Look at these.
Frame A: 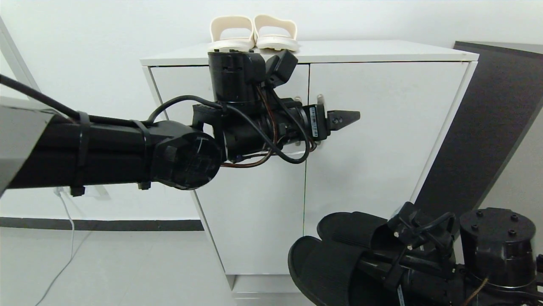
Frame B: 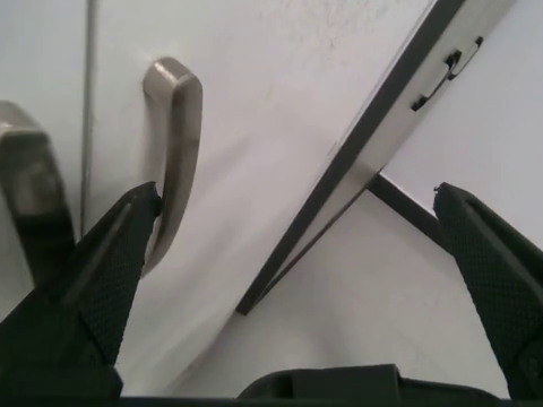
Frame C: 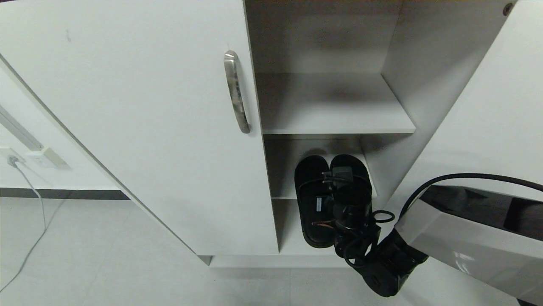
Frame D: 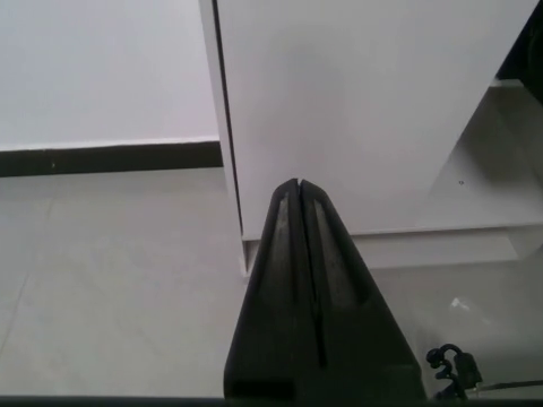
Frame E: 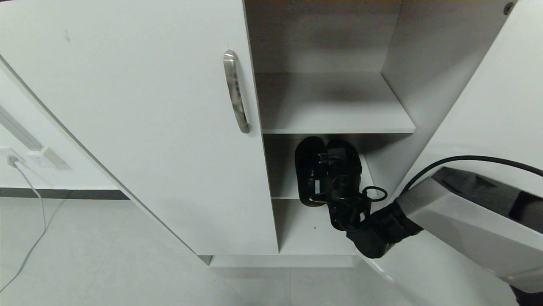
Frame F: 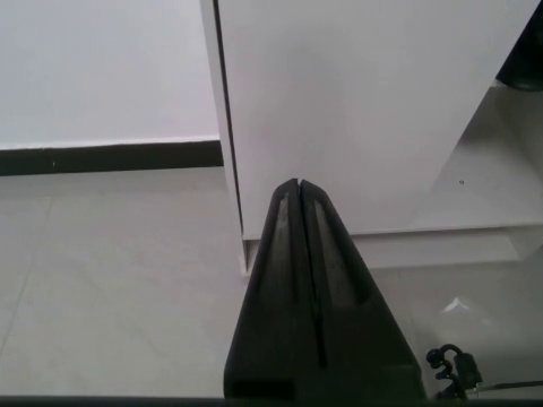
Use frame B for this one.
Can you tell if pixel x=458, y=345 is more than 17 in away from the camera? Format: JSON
{"answer": true}
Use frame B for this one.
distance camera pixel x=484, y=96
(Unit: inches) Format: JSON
{"answer_in": 47.3}
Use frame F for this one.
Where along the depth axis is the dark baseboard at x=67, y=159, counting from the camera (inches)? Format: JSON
{"answer_in": 30.8}
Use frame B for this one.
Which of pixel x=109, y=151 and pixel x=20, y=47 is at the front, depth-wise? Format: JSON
{"answer": "pixel x=20, y=47"}
